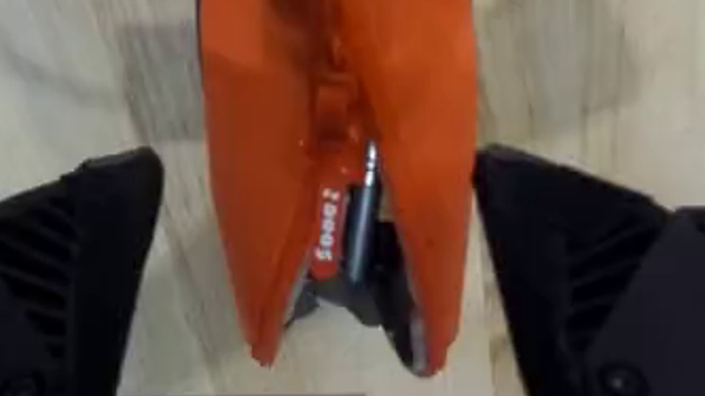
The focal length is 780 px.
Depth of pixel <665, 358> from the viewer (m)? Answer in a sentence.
It's roughly 0.121m from the lens.

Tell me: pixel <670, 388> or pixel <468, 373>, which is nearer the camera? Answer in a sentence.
Pixel <670, 388> sits closer.

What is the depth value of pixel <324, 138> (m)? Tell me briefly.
0.211m.

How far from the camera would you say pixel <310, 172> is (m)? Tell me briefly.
0.221m.

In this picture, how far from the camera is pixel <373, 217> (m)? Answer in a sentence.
It's 0.232m away.

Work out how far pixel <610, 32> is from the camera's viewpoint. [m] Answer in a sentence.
I'd say 0.302m.

